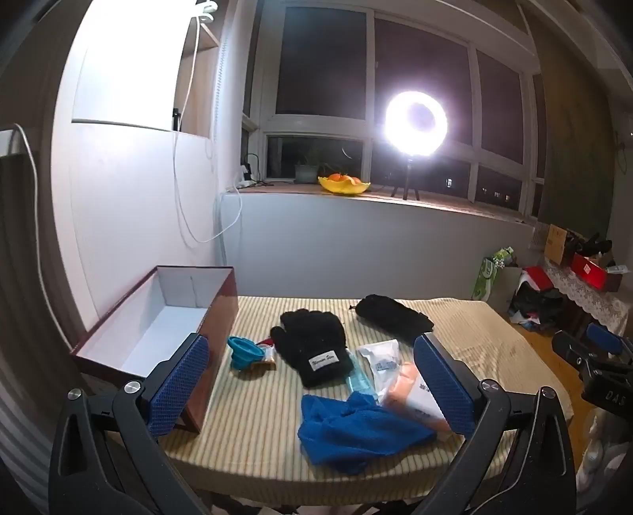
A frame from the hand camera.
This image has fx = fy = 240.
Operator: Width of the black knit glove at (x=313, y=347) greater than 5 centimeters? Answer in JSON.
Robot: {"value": true}
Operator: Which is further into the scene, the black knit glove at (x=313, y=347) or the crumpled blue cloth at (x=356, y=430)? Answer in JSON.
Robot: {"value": "black knit glove"}
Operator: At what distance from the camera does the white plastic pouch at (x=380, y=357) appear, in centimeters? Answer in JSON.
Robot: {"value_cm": 36.3}
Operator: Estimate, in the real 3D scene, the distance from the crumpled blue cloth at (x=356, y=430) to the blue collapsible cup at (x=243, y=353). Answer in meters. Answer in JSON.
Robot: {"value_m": 0.191}
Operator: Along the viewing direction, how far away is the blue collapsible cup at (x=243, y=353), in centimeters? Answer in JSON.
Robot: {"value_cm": 32.7}
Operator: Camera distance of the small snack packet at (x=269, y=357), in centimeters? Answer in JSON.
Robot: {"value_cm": 36.0}
